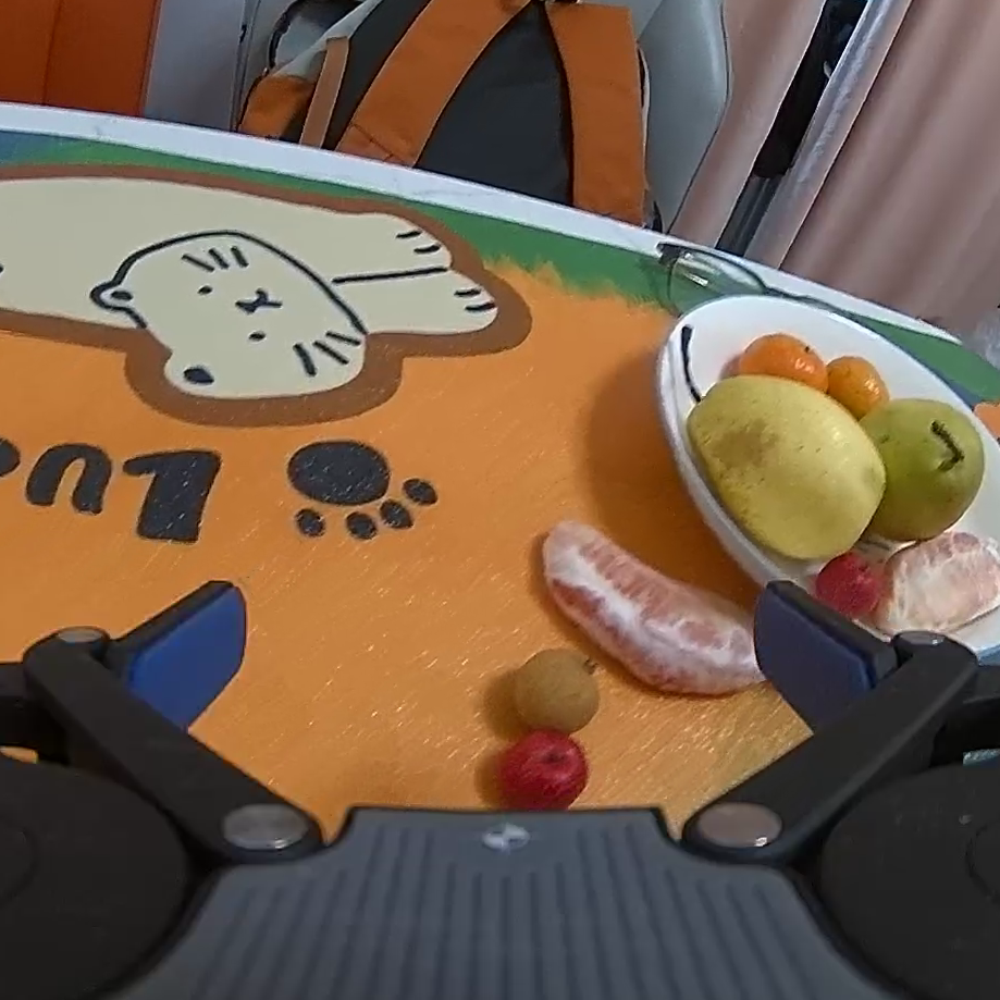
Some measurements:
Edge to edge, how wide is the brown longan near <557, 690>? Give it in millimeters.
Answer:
Just about 27 millimeters.
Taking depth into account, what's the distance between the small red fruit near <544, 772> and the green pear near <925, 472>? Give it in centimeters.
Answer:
Best guess: 18.4 centimeters.
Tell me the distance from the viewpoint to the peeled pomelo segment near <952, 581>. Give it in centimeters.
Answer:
Its depth is about 29.0 centimeters.
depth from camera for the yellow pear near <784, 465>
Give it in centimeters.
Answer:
The camera is 27.6 centimeters from the yellow pear near <784, 465>.
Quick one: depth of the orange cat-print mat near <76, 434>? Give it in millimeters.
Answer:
Approximately 264 millimeters.
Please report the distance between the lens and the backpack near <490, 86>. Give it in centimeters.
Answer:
Its depth is about 65.7 centimeters.
